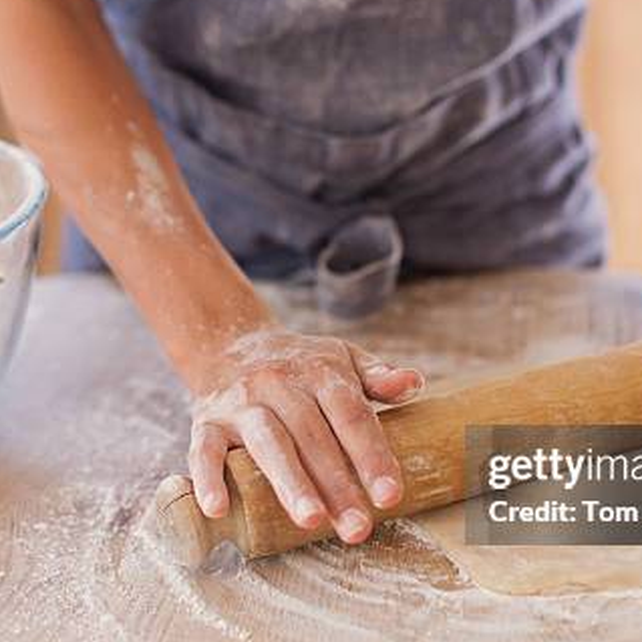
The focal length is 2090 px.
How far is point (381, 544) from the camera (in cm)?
96.7
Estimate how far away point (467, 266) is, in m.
1.272
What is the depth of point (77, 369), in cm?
117.4
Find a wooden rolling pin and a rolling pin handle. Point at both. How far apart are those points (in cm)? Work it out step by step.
Wooden rolling pin: at (530, 395), depth ≈ 99.2 cm
Rolling pin handle: at (184, 524), depth ≈ 94.3 cm
Gap in the image plane ≈ 17.0 cm
Depth gap = 99.2 - 94.3 = 4.9 cm
Distance = √(gap in the image plane² + depth gap²) = √(17.0² + 4.9²) = 17.7 cm
